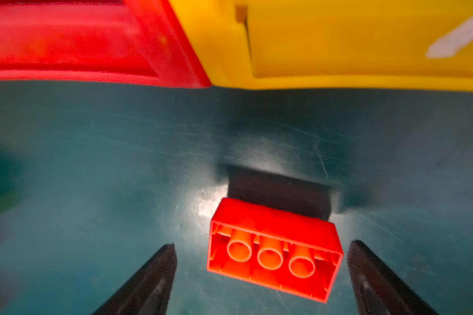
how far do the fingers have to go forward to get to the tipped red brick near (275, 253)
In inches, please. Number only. 0.2
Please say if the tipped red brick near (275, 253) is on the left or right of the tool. right
